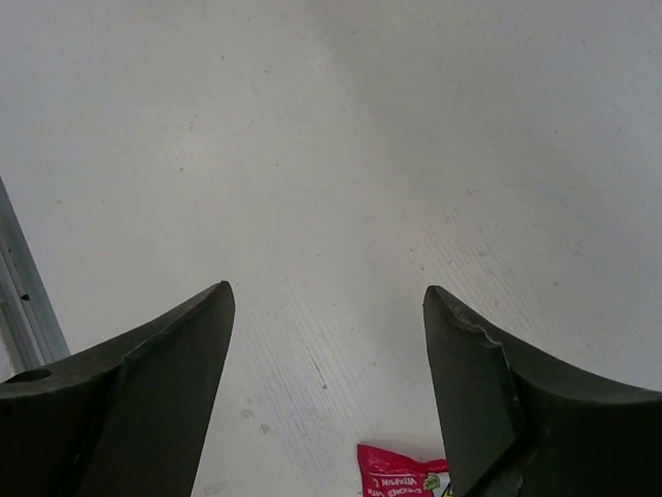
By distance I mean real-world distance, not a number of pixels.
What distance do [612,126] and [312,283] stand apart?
0.714 feet

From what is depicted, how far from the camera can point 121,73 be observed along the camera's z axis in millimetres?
360

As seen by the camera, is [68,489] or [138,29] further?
[138,29]

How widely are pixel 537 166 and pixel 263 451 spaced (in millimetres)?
255

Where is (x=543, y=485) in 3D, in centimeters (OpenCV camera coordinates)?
(3.0, 3.4, 6.4)

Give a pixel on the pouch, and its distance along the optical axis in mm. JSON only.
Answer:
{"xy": [408, 485], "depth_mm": 267}

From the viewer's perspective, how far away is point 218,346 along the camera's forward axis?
13.6 cm

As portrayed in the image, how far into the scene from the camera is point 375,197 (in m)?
0.307

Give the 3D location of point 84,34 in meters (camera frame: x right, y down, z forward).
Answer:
(-0.198, -0.172, 0.373)

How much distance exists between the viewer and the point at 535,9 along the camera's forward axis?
304mm

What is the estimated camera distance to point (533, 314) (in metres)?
0.278

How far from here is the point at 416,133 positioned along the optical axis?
0.308 metres

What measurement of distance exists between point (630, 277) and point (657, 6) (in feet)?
0.589

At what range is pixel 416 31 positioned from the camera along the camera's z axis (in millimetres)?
318

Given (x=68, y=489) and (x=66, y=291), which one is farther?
(x=66, y=291)

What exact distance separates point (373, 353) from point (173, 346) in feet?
0.678

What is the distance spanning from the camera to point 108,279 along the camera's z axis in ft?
1.107

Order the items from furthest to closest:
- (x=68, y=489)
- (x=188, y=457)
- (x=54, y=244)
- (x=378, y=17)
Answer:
(x=54, y=244) > (x=378, y=17) > (x=188, y=457) > (x=68, y=489)
